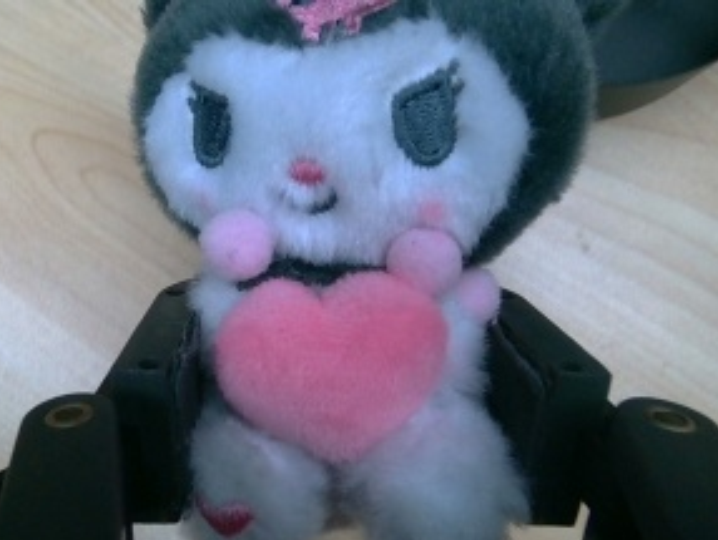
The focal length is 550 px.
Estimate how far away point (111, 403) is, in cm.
6.9
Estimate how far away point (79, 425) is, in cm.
6.5
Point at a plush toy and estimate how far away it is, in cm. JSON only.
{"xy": [362, 126], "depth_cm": 6.0}
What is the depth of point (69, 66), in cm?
18.6
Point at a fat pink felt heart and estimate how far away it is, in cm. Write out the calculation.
Location: (330, 357)
Endpoints: (236, 307), (422, 401)
Apparent span = √((422 - 236)² + (401 - 307)²) = 208 px
Real span ≈ 2.5 cm
Depth = focal length · real span / apparent span = 550 · 2.5 / 208 = 6.6 cm
